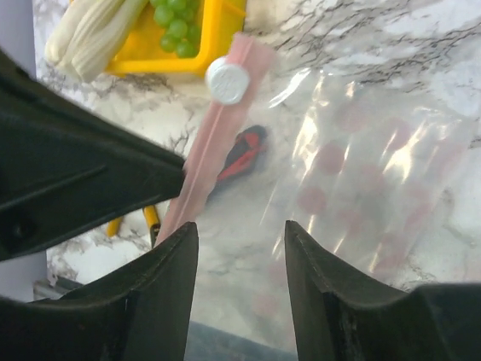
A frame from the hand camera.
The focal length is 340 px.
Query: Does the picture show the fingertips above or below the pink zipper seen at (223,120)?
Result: The fingertips appear below the pink zipper seen at (223,120) in the picture.
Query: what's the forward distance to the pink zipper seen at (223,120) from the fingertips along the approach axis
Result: Estimated 0.026 m.
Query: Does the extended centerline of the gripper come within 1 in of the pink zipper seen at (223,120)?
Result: no
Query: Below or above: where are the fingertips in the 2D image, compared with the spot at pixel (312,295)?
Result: The fingertips appear above the spot at pixel (312,295) in the 2D image.
